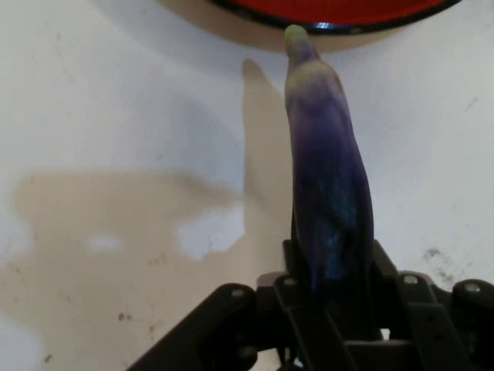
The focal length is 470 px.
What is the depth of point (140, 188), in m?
0.241
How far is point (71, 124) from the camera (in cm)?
24.1
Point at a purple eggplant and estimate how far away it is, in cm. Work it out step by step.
Position in the image: (327, 162)
Edge pixels: (293, 185), (367, 180)
Span in the image = √((367 - 293)² + (185 - 180)²) = 74 px
Real span ≈ 2.5 cm
Depth = focal length × real span / span in the image = 470 × 2.5 / 74 = 15.9 cm
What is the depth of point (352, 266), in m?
0.149
